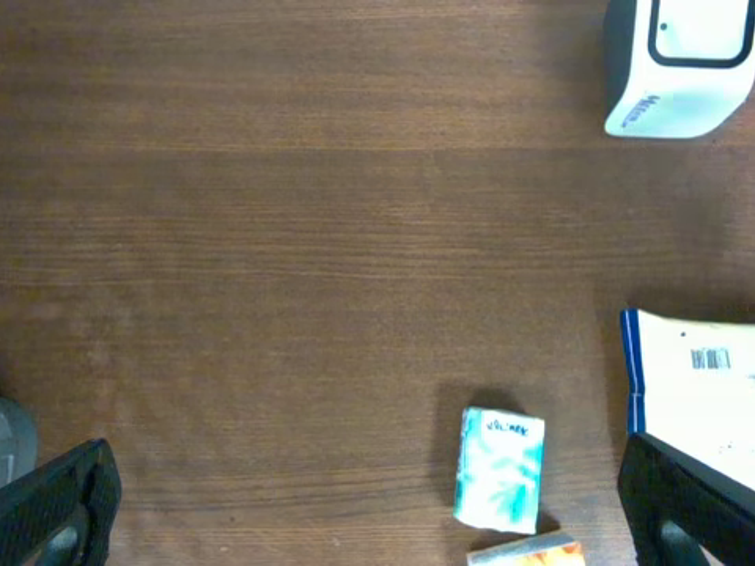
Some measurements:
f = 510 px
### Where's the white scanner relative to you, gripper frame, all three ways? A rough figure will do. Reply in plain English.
Should be 215 mm to the right, 69 mm up and 323 mm forward.

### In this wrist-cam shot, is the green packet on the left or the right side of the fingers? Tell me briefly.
Right, no doubt.

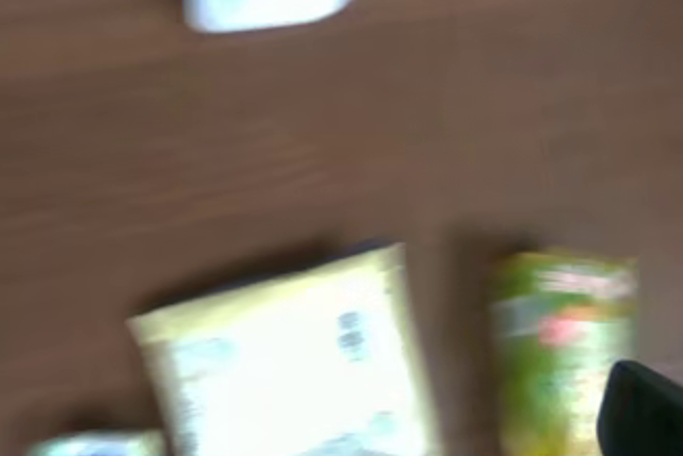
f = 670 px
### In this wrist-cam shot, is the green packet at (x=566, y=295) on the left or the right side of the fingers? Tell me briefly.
Right, no doubt.

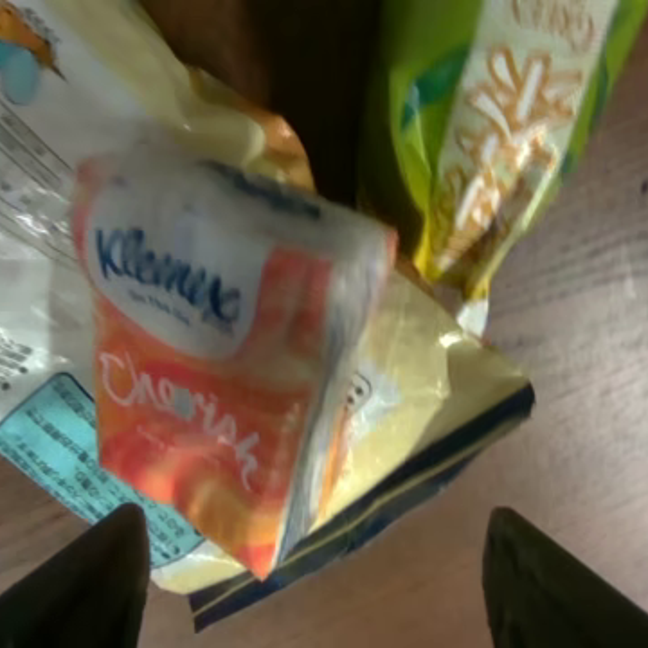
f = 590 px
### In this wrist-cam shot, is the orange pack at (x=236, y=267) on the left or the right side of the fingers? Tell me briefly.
Left, no doubt.

